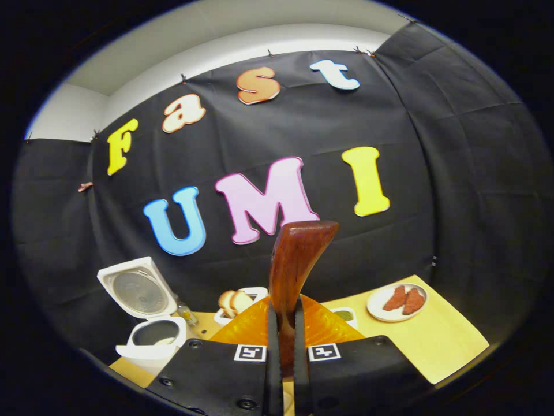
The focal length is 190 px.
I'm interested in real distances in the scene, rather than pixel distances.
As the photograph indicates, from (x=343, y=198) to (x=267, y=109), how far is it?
530mm

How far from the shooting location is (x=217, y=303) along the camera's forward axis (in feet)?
2.516

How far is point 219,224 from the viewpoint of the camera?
748 millimetres

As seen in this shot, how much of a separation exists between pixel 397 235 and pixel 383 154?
0.399 m

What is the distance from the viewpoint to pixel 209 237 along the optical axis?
754 mm

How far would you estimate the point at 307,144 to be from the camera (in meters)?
0.677

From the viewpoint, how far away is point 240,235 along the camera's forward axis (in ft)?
2.396

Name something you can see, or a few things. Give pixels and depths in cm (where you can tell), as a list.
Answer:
- plate (397,301): 41.7 cm
- cooker (153,340)
- spoon handle (295,260): 9.7 cm

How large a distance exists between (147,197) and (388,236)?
3.786 feet

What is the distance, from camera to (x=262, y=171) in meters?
0.699

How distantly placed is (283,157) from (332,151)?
0.198m

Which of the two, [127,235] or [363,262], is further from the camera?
[127,235]

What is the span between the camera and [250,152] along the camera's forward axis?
0.694 metres

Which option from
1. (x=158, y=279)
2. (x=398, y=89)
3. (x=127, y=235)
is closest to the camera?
(x=158, y=279)

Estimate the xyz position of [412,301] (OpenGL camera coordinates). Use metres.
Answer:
(0.410, -0.324, -0.377)

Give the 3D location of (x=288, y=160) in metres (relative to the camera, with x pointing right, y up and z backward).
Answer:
(0.042, 0.205, -0.686)

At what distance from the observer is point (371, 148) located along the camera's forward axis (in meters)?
0.653

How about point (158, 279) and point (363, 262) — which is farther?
point (363, 262)
